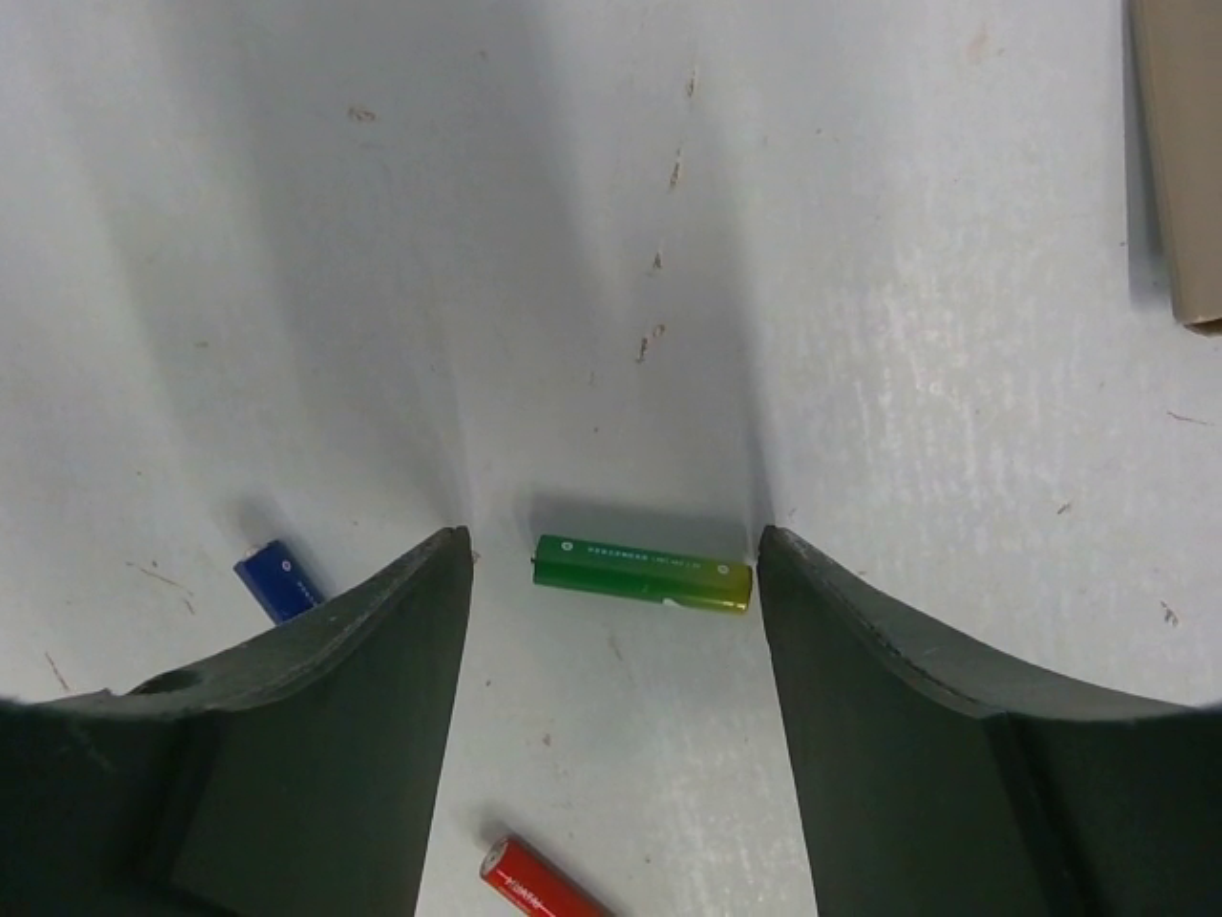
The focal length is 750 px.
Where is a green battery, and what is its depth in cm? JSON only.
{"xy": [600, 568], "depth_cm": 14.8}
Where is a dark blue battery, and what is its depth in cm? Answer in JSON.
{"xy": [277, 581], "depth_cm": 15.3}
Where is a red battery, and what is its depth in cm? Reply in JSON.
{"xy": [510, 868], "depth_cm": 17.1}
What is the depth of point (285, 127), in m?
0.13
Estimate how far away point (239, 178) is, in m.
0.14
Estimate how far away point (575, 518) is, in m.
0.15
